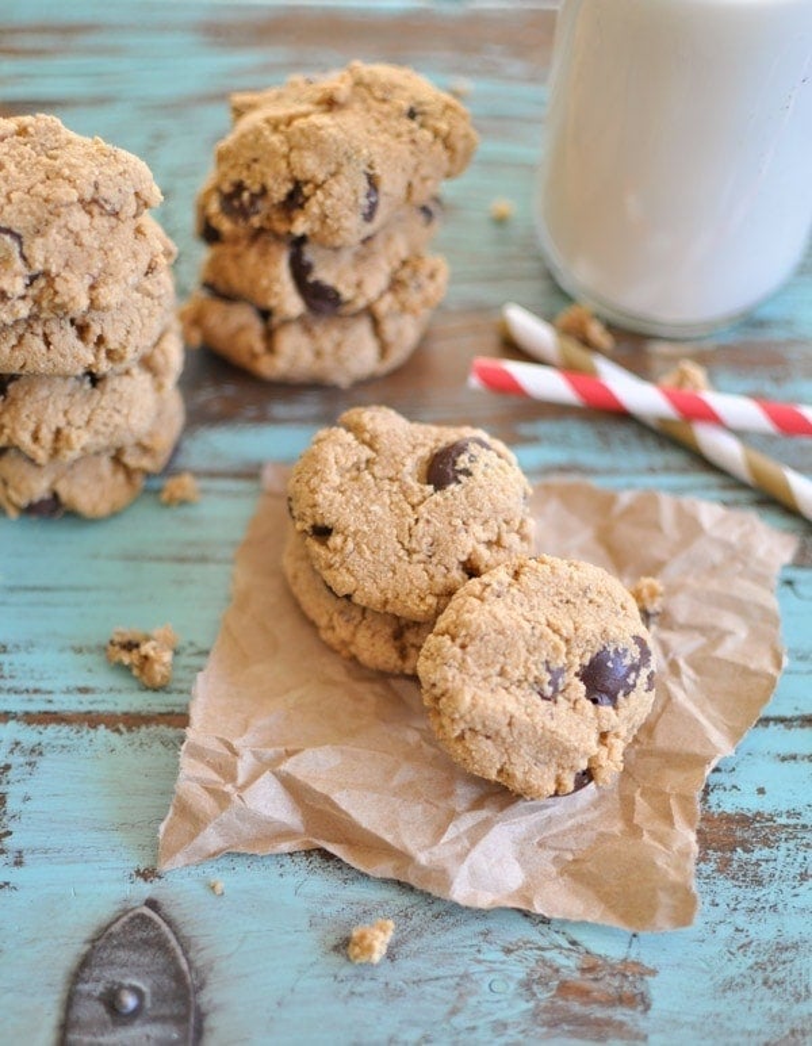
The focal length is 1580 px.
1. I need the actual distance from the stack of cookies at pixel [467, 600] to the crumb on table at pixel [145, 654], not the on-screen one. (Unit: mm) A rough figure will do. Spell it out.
Eighty millimetres
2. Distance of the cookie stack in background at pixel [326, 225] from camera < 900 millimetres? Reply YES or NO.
YES
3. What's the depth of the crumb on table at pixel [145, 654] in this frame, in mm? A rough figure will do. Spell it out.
Three hundred sixty-six millimetres
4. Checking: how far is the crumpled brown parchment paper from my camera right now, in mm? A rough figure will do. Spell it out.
Three hundred forty-two millimetres
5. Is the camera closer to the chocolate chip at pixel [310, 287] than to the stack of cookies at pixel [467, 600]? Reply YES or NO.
NO
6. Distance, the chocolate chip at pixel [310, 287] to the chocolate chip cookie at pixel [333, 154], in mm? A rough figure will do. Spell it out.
Thirty-four millimetres
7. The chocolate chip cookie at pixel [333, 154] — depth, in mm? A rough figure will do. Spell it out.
Three hundred seventy-one millimetres
